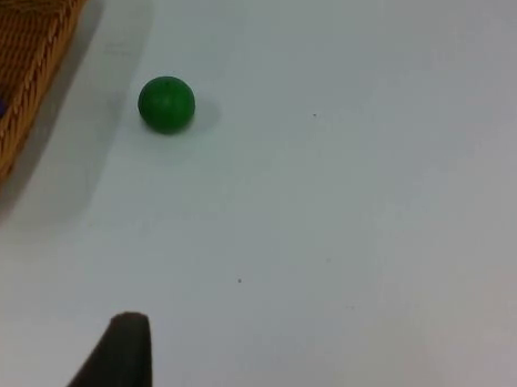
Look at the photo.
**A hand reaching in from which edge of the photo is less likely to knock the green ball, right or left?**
right

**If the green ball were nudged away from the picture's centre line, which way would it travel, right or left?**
left

